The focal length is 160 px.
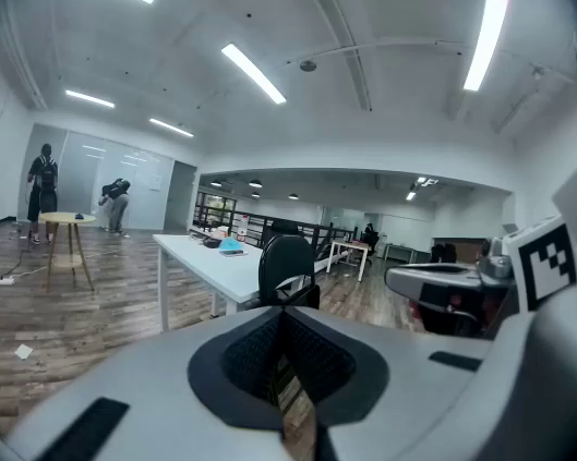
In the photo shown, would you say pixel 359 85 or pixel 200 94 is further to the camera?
pixel 200 94

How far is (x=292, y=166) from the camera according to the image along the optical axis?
3.604 metres

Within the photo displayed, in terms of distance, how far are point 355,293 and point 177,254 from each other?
2.764m

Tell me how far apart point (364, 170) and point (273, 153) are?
2.244 m

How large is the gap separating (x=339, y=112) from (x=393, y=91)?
119.1cm

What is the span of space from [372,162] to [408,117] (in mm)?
1195

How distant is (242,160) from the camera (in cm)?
444.3

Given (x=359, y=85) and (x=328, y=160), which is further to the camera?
(x=328, y=160)

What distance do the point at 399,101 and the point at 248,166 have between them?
3851 mm

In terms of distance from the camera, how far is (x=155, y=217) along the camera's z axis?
172.66 inches

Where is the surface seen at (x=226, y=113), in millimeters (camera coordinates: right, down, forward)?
(-1778, -3390, 3976)

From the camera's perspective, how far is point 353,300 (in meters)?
2.397

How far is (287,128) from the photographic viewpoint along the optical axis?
12.049ft

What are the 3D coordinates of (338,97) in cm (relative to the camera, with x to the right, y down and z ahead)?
(102.8, -264.5, 268.3)

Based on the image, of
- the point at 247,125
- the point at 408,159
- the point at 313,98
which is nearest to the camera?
the point at 408,159

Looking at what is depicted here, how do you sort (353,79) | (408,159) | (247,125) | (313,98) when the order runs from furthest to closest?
1. (247,125)
2. (313,98)
3. (408,159)
4. (353,79)

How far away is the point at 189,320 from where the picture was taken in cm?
125.7

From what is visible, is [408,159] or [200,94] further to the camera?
[200,94]

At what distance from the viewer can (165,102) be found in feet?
10.965

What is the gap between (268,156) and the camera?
13.002 feet

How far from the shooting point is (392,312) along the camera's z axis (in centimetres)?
207.1

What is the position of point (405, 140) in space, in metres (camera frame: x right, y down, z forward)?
(2.134, -1.622, 2.423)

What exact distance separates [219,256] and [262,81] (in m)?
2.429
